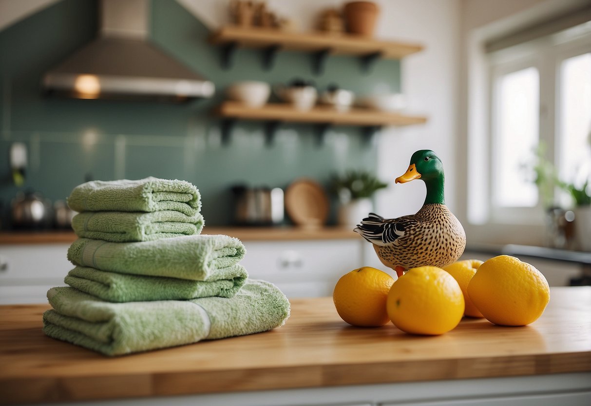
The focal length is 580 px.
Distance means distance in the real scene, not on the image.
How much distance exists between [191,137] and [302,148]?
0.70 meters

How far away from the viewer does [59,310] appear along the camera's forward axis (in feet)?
2.53

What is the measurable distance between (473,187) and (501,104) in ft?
1.91

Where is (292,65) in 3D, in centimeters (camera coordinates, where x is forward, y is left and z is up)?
(364, 2, 86)

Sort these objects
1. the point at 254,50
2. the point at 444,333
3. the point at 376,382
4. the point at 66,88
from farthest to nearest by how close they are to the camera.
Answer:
the point at 254,50
the point at 66,88
the point at 444,333
the point at 376,382

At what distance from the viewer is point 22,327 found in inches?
33.5

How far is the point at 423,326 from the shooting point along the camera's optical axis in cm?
77

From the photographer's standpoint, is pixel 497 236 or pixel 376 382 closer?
pixel 376 382

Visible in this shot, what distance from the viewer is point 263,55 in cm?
358

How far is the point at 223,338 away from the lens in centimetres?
77

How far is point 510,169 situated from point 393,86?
940 mm

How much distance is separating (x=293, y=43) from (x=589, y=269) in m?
1.99

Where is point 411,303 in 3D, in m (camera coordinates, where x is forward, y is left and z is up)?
(0.76, -0.15, -0.13)

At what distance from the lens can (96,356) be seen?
671 millimetres

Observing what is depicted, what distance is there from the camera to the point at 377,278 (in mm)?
839

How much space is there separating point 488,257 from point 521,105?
110 centimetres

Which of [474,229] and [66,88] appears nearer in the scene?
[66,88]

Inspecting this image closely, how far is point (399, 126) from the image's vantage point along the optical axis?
12.6 ft

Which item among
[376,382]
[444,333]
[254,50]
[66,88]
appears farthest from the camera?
[254,50]

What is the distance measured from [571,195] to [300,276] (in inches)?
57.7

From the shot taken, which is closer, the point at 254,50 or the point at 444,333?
the point at 444,333

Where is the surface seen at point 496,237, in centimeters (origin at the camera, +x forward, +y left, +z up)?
(370, -128, -22)

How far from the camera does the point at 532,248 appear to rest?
3066mm
